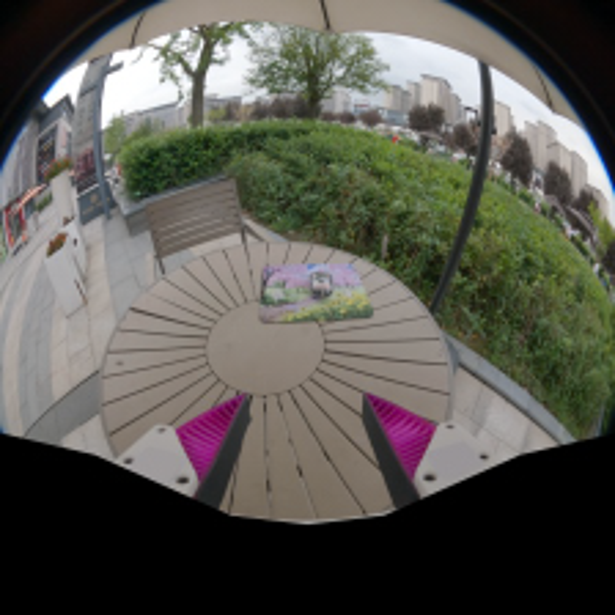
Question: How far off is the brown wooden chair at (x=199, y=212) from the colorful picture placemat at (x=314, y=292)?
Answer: 85.4 centimeters

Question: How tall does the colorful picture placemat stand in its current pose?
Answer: 2.4 centimeters

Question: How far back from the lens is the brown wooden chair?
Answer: 106.6 centimeters

